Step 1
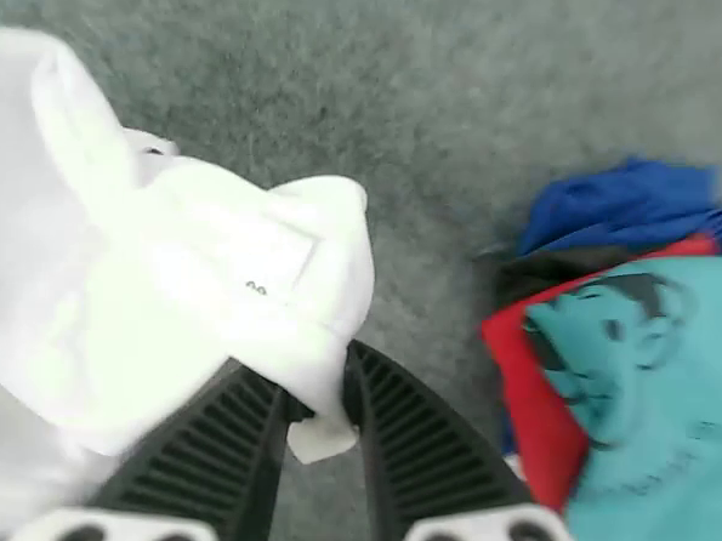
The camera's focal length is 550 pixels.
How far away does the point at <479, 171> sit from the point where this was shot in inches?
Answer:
12.1
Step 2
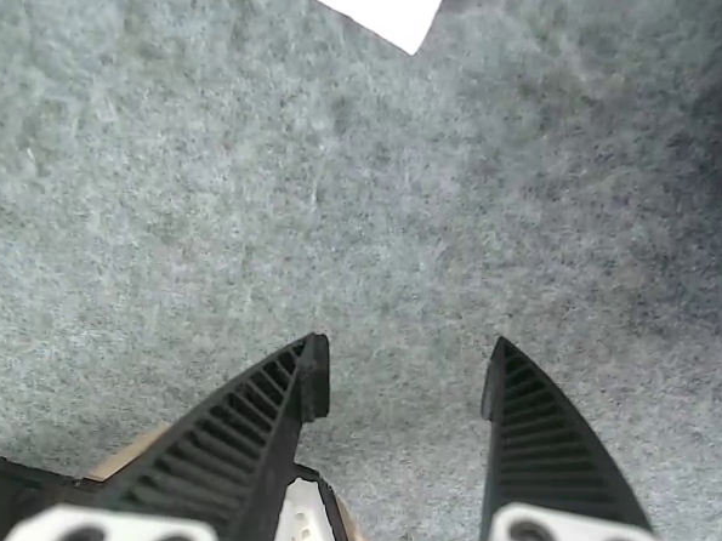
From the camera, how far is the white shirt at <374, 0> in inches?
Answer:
6.1
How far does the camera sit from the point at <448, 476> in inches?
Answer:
9.8
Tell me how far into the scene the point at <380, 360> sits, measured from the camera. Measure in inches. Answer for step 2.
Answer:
8.6
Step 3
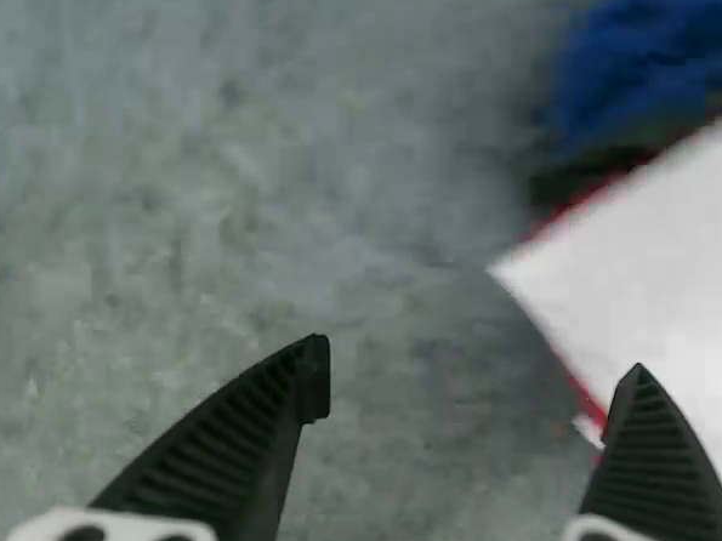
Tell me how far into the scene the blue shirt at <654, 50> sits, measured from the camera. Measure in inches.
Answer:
7.4
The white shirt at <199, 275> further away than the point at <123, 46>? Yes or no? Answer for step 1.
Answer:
no
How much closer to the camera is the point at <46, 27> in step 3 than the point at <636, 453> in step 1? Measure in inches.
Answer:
1.3
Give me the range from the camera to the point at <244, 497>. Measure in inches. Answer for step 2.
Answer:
3.4
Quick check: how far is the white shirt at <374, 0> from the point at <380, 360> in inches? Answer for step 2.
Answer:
5.1
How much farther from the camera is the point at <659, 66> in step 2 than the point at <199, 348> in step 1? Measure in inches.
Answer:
1.5
